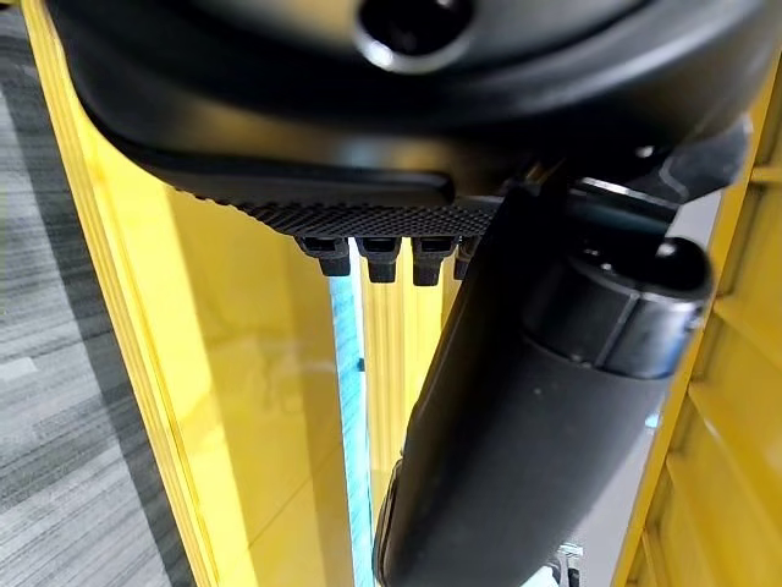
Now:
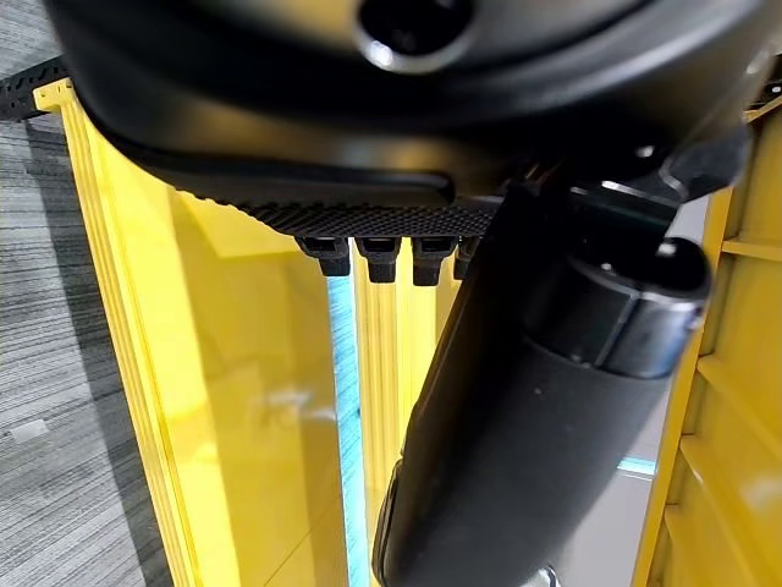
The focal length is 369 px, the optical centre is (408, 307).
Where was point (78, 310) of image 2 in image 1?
[60, 243]
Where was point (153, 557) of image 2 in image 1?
[155, 499]
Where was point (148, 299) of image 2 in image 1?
[132, 224]
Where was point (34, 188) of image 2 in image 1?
[6, 106]
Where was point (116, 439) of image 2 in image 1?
[110, 382]
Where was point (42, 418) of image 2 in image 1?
[29, 356]
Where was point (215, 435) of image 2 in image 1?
[212, 376]
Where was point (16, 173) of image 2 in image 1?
out of view
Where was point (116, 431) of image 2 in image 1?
[109, 373]
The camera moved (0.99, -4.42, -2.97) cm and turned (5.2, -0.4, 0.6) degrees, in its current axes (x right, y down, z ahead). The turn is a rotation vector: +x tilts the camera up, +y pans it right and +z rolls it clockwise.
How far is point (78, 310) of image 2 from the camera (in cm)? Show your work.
Same point in image 1: (60, 243)
Lens distortion: small
Corrected for the turn = (60, 243) rotated by (-5.2, 0.4, -0.6) degrees = (68, 281)
Parallax in y = 281 - 310 = -29 px
Pixels from centre = 281 - 307 = -26 px
Depth = (focal length * move down - pixels from centre * move ahead) / parallax = (369 * (-4.42) - (-26) * (-2.97)) / (-29) = (-1630.98 - 77.22) / (-29) = -1708.2 / (-29) = 58.9 cm
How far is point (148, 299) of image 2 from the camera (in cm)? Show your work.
Same point in image 1: (132, 224)
Lens distortion: small
Corrected for the turn = (132, 224) rotated by (-5.2, 0.4, -0.6) degrees = (140, 262)
Parallax in y = 262 - 299 = -37 px
Pixels from centre = 262 - 307 = -45 px
Depth = (focal length * move down - pixels from centre * move ahead) / parallax = (369 * (-4.42) - (-45) * (-2.97)) / (-37) = (-1630.98 - 133.65) / (-37) = -1764.63 / (-37) = 47.7 cm
